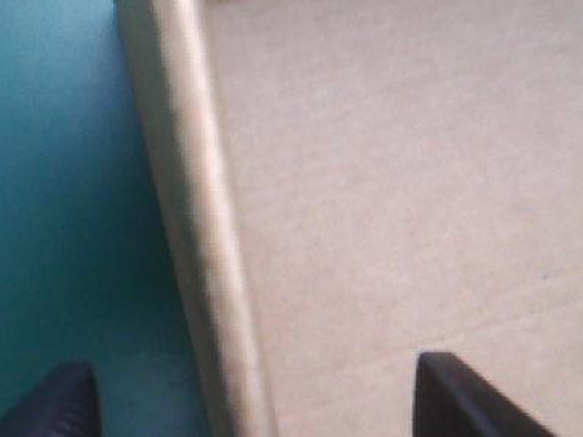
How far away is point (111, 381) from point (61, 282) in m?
0.03

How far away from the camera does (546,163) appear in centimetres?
20.4

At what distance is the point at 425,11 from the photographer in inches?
7.56

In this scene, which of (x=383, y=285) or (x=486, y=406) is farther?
(x=383, y=285)

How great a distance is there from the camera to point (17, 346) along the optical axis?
0.18 metres

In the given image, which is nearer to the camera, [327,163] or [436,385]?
[436,385]

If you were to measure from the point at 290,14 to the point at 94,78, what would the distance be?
0.166 ft

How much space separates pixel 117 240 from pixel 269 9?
0.07 m

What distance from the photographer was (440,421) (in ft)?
0.35

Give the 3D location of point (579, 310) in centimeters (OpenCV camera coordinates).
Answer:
(8.0, 2.6, 21.1)

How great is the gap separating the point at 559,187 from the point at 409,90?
51 mm

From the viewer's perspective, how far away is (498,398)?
10.1 cm

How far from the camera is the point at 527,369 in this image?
20.9 centimetres

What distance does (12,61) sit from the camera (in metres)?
0.17

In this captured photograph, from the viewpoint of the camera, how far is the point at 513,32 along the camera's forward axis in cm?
19.8

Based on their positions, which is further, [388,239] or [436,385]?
[388,239]

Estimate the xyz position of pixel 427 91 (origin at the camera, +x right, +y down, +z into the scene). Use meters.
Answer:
(0.035, -0.033, 0.194)

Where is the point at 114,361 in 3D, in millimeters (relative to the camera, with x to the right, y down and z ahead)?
(-45, 36, 184)

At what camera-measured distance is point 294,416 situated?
196 mm

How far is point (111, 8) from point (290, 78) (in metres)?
0.05
